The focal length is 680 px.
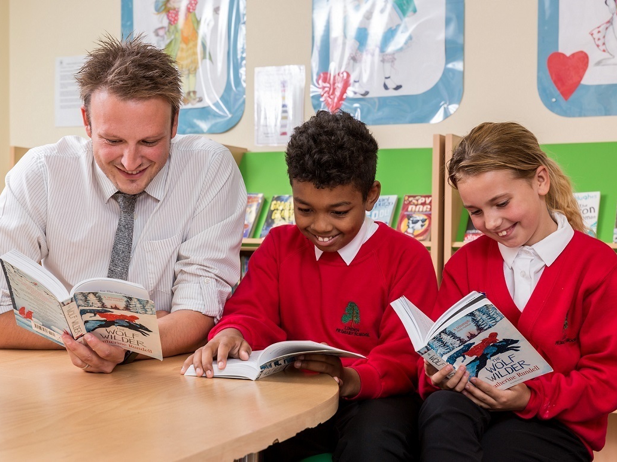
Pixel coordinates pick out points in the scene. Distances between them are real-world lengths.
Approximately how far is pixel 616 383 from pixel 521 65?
1.93 m

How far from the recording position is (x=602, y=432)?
4.94 feet

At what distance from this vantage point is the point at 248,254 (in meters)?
3.26

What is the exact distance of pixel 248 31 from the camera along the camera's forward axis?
348 centimetres

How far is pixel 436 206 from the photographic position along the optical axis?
279cm

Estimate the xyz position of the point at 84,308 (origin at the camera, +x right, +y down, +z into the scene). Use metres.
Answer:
(-0.42, 0.15, 1.27)

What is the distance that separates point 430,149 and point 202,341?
1765 mm

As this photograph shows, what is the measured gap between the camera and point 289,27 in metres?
3.40

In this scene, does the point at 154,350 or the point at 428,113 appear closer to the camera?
the point at 154,350

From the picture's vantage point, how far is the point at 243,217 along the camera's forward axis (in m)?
1.89

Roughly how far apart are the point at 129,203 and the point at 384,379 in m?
0.80

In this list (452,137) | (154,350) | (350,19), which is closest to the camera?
(154,350)

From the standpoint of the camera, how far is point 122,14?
3.70 m

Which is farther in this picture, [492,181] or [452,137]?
[452,137]

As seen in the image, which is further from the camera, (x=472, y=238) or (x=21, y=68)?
(x=21, y=68)

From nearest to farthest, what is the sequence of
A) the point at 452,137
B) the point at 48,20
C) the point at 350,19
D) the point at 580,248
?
the point at 580,248 → the point at 452,137 → the point at 350,19 → the point at 48,20

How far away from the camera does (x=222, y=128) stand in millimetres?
3522

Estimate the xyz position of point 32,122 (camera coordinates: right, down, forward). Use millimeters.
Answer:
(-1598, -626, 3894)

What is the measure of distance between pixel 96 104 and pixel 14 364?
2.11 ft

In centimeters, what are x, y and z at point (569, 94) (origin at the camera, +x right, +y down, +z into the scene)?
(112, -59, 294)

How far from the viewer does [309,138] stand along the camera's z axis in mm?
1712

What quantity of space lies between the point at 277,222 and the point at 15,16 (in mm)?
2096

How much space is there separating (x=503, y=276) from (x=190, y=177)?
846 mm
